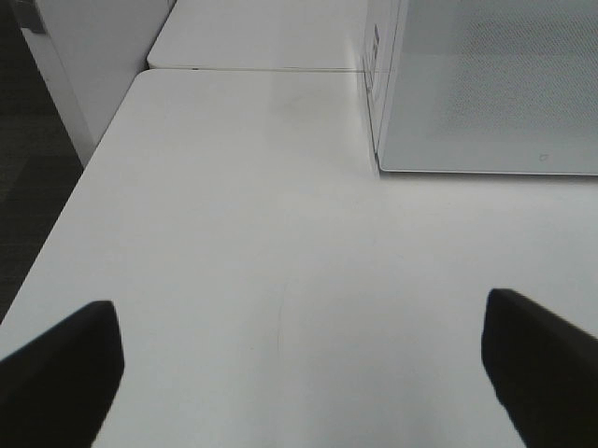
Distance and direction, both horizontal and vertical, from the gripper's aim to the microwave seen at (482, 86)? Right 18.2 centimetres; up 2.0 centimetres
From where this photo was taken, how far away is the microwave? ~44.4 centimetres
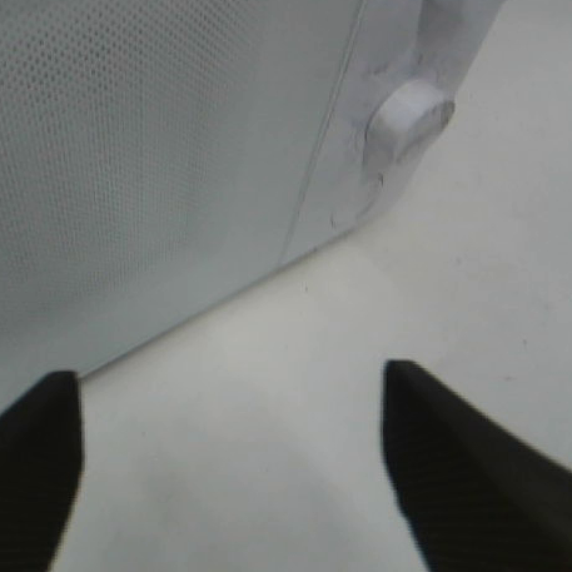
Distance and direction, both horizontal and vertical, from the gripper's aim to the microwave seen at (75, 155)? Left 4.0 centimetres; up 3.5 centimetres
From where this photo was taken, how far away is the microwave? ~17.0 centimetres
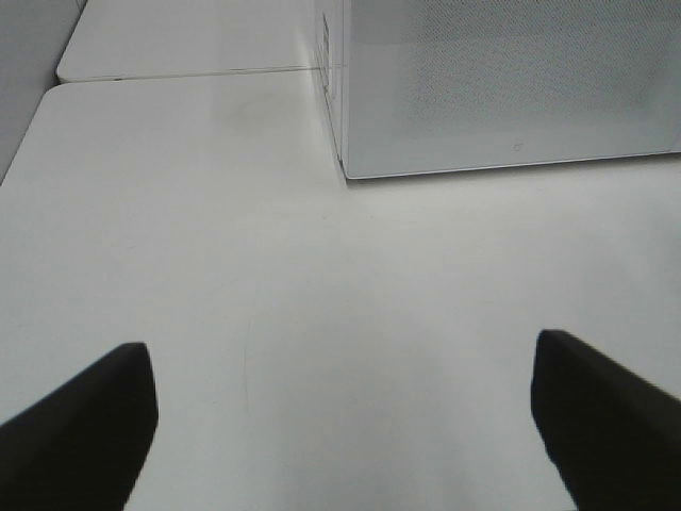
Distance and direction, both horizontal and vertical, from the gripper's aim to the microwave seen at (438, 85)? Right 9.3 centimetres; up 2.9 centimetres
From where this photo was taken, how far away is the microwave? ~46.2 centimetres
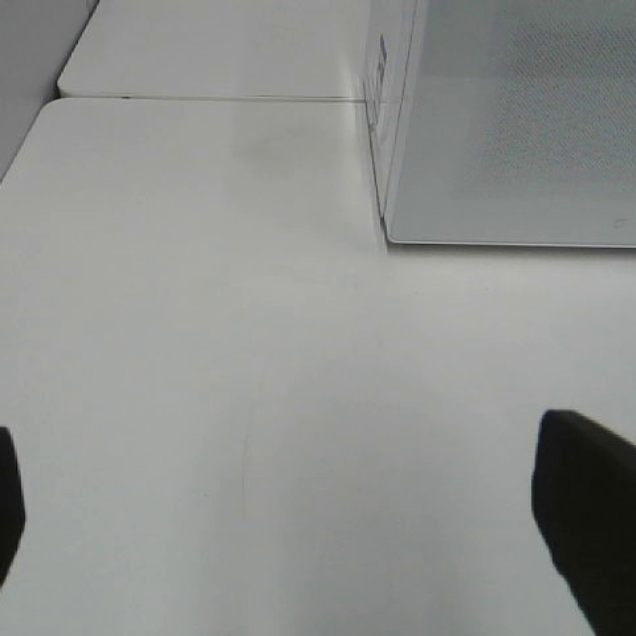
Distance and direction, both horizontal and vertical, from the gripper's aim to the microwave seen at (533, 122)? Right 18.2 centimetres; up 2.0 centimetres
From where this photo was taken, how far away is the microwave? ~44.4 centimetres
